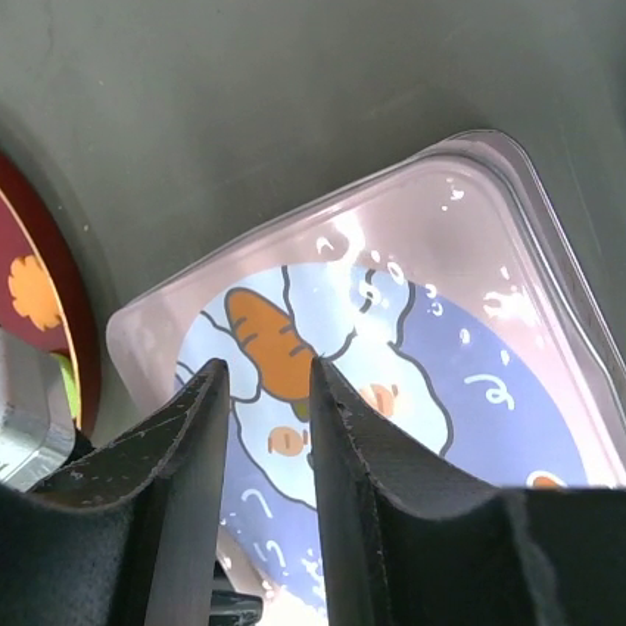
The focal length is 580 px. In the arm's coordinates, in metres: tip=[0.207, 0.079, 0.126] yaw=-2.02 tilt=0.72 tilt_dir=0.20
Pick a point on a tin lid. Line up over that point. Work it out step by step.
Tin lid: at (432, 277)
Spot straight below the gripper: (342, 308)
Offset right in the image ≈ 0.029 m
Offset up in the image ≈ 0.016 m
Image right, in the arm's axes = (cos(yaw), sin(yaw)) = (cos(-2.02), sin(-2.02)) = (-0.434, -0.901)
Image up, in the arm's axes = (-sin(yaw), cos(yaw)) = (0.901, -0.434)
Move = offset right × image right + offset up × image up = 0.029 × (-0.434, -0.901) + 0.016 × (0.901, -0.434) = (0.002, -0.033) m
Goal = tip + move = (0.207, 0.079) + (0.002, -0.033) = (0.209, 0.046) m
Distance to move = √(0.002² + (-0.033)²) = 0.033 m
Lined up already (within 0.02 m)? 0.033 ≥ 0.02, so no
